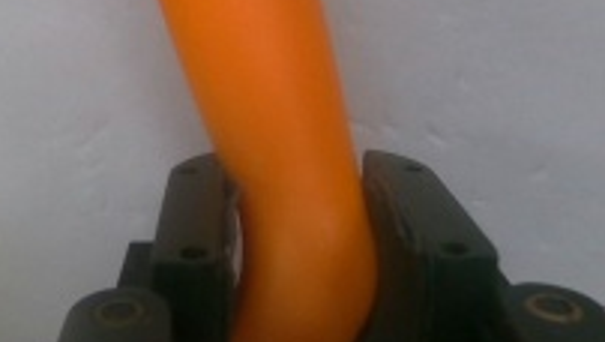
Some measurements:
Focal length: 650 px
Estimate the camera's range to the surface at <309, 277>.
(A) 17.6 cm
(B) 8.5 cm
B
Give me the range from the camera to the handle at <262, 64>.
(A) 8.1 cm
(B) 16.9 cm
A
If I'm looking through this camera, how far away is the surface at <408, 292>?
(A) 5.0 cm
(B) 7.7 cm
B
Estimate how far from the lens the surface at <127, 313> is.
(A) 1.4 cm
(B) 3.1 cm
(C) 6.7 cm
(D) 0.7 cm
C
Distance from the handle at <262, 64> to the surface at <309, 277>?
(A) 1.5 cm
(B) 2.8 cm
B
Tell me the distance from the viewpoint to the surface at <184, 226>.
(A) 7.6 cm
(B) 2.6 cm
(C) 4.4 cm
A
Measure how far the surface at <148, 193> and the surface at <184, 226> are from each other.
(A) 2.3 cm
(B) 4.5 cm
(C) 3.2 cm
B
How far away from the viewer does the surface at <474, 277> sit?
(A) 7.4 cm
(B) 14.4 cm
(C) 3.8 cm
A
